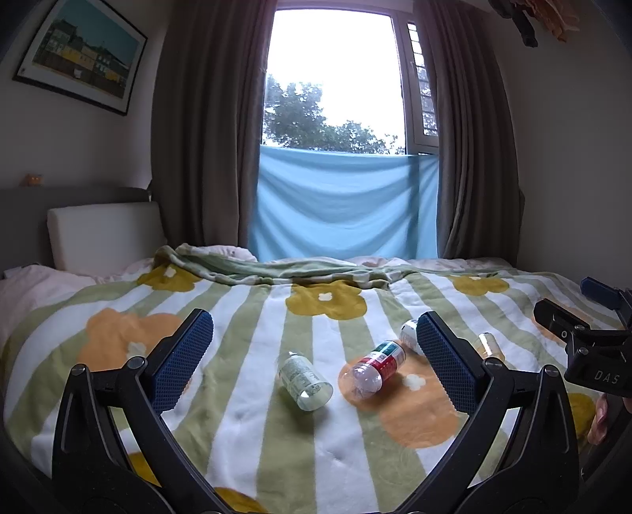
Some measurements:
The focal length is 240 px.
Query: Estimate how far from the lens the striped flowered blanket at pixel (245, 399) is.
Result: 33.3 cm
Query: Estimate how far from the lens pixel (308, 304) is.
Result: 69.6 cm
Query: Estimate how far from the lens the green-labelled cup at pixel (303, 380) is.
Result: 32.4 cm
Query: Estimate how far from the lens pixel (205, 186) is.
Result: 102.2 cm
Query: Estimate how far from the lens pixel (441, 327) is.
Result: 8.9 cm
